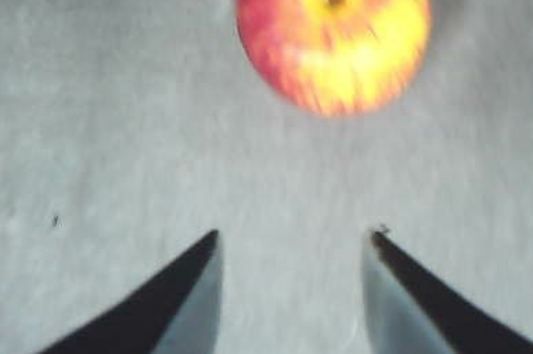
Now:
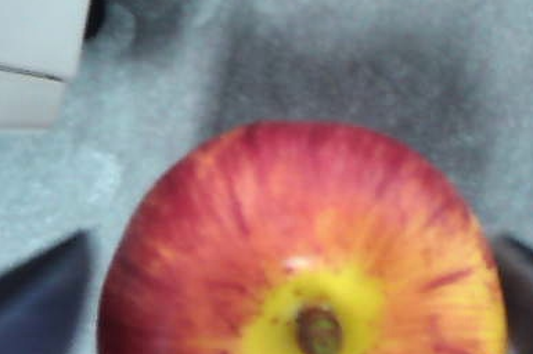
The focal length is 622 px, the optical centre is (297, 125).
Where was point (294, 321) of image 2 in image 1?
out of view
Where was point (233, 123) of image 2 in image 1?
out of view
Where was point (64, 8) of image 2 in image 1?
out of view
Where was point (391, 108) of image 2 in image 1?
out of view
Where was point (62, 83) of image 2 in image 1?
out of view
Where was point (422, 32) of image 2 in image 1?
out of view
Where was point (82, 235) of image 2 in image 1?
on the gripper
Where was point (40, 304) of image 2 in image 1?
on the gripper
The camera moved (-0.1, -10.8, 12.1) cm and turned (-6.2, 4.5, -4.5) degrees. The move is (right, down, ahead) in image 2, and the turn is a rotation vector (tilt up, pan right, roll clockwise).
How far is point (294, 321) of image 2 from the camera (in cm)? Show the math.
Same point in image 1: out of view, so can't triangulate
Estimated depth ≈ 9.9 cm
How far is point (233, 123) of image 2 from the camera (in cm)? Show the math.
Same point in image 1: out of view, so can't triangulate
Estimated depth ≈ 16.4 cm
